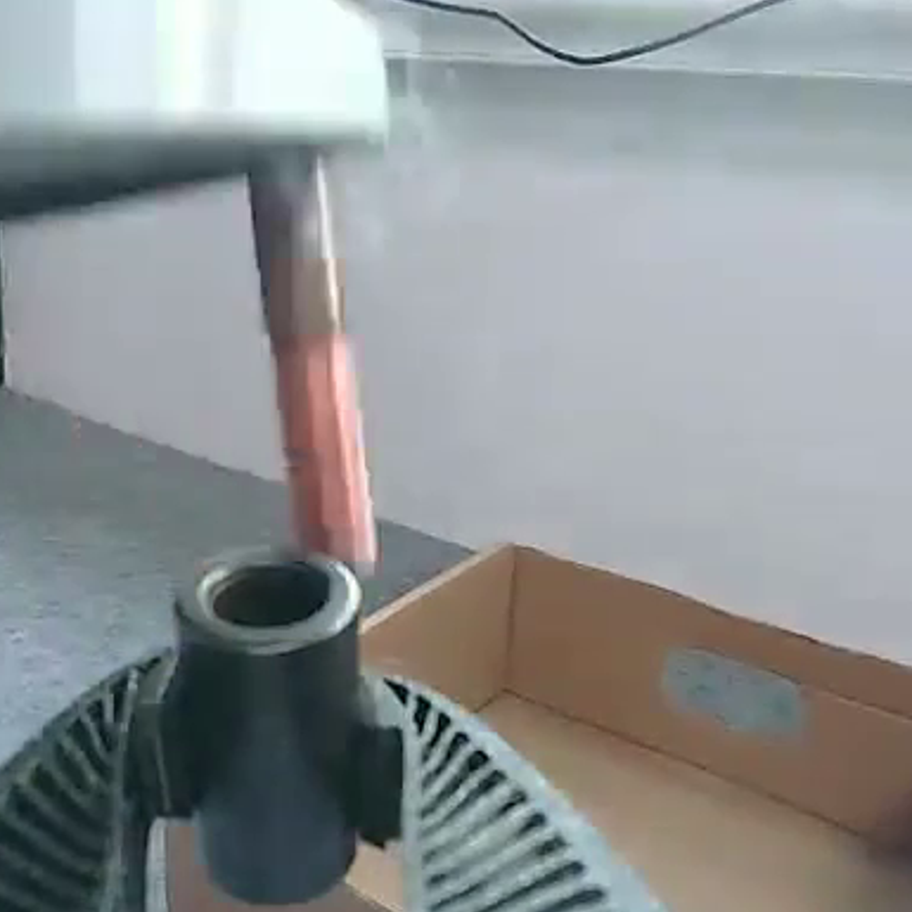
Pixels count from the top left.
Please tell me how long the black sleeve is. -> Around 0.039 m, longest side.
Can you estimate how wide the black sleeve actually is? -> 0.022 m or so.
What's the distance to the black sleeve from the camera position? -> Roughly 0.106 m.
